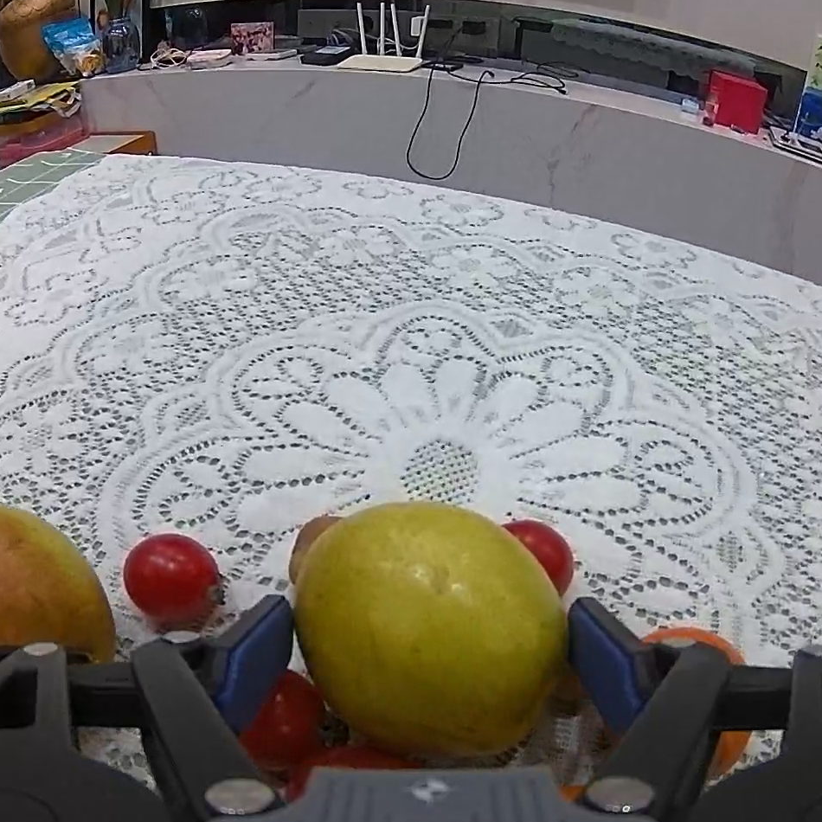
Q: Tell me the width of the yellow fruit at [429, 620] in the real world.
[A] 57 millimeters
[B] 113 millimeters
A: A
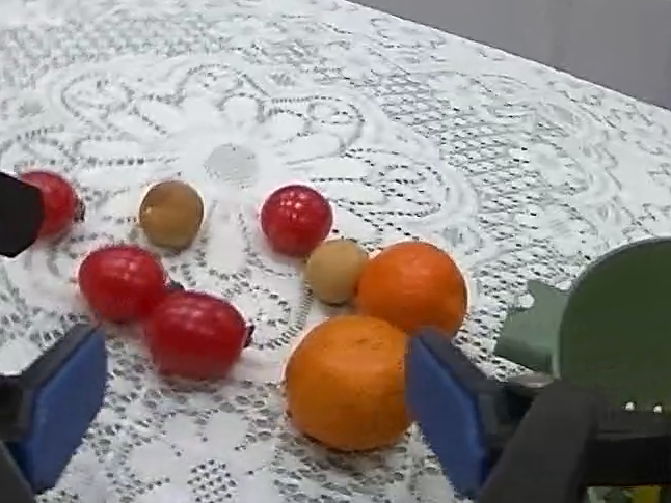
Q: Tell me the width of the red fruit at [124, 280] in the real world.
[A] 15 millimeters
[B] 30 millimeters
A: B
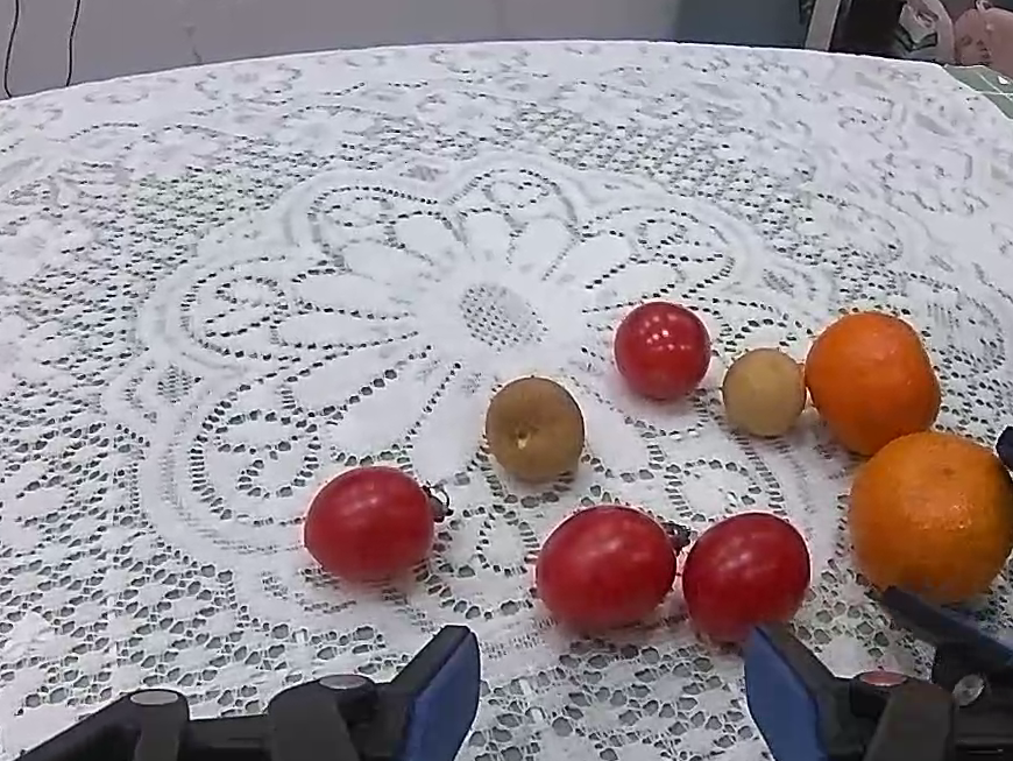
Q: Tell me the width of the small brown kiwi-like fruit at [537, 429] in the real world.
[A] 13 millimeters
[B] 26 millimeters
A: B
